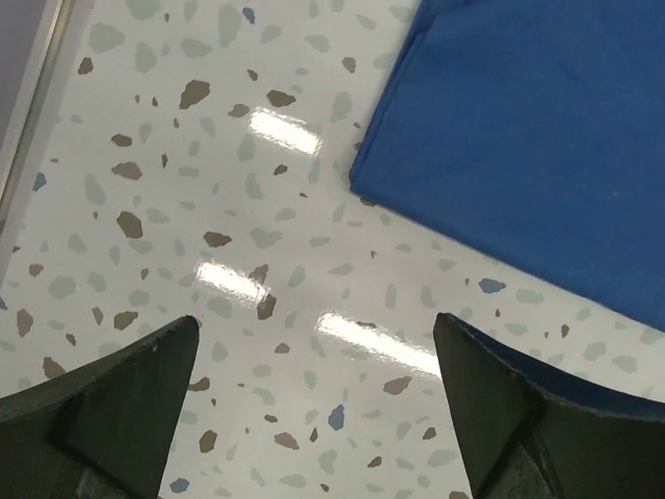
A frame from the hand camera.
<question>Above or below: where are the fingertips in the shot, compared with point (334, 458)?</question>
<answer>The fingertips appear above point (334, 458) in the shot.</answer>
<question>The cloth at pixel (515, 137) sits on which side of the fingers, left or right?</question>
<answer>It's right for the cloth.</answer>
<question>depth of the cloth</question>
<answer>I'd estimate 0.279m.</answer>
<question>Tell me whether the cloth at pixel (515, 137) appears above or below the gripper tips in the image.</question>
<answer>The cloth at pixel (515, 137) appears above the gripper tips in the image.</answer>
